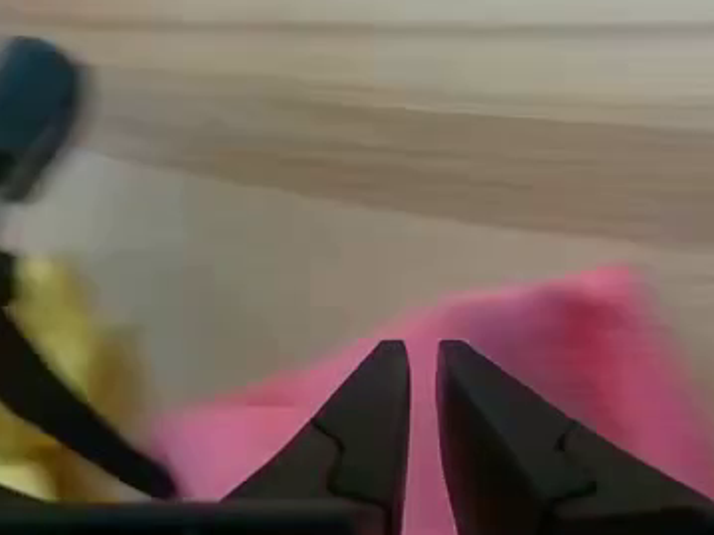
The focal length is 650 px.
The spot at x=362, y=126 is at a depth of 18.2cm.
The estimated depth of the spot at x=68, y=458 from the camera is 21.3cm.
By my estimate, the spot at x=138, y=478 is 18.6cm from the camera.
In camera coordinates, the spot at x=319, y=176 has a depth of 18.7cm.
Looking through the camera, the spot at x=573, y=490 is about 6.1cm away.
